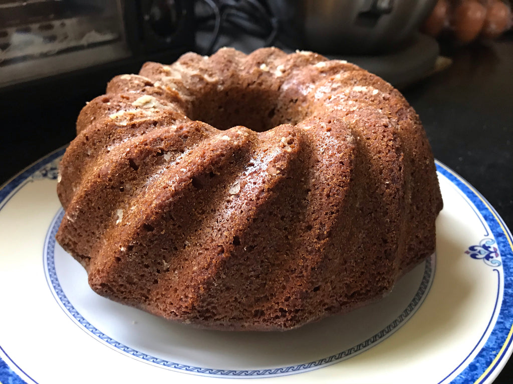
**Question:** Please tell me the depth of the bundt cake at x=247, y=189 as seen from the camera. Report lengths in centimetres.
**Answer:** 35.5

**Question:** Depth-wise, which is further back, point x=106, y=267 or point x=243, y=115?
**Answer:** point x=243, y=115

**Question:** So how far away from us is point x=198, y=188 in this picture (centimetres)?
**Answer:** 35.9

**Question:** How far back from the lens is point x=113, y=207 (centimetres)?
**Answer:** 37.8

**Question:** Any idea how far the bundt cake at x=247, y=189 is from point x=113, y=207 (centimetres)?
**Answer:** 7.8

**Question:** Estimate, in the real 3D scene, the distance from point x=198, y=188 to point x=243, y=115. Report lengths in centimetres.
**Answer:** 13.1

